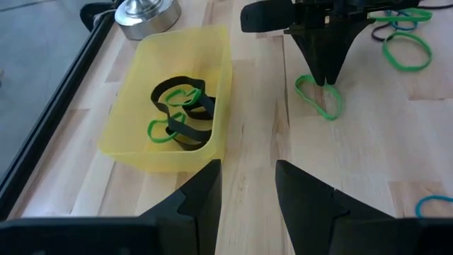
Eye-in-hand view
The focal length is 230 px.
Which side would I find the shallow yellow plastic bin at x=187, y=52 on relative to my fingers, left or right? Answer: left
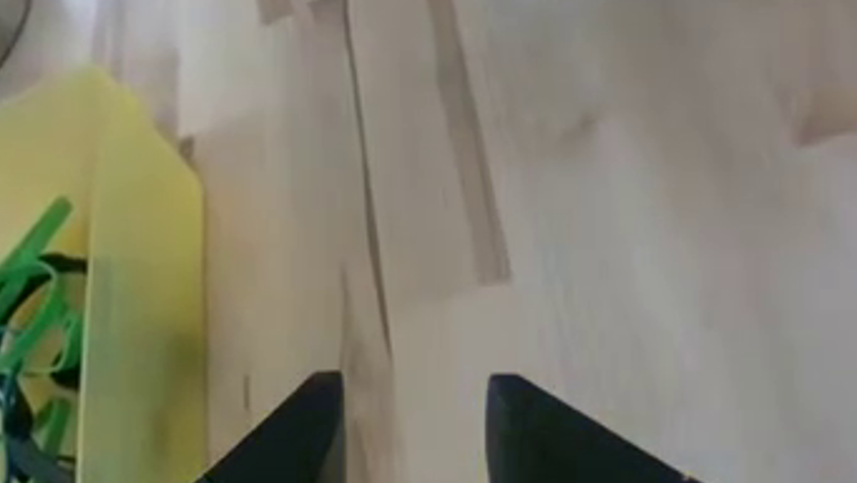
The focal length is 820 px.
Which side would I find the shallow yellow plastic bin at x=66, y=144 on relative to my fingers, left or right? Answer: left
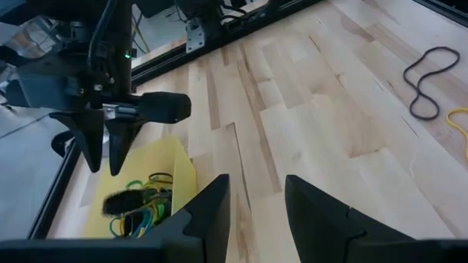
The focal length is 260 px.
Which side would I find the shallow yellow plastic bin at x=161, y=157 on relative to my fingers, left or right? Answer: left
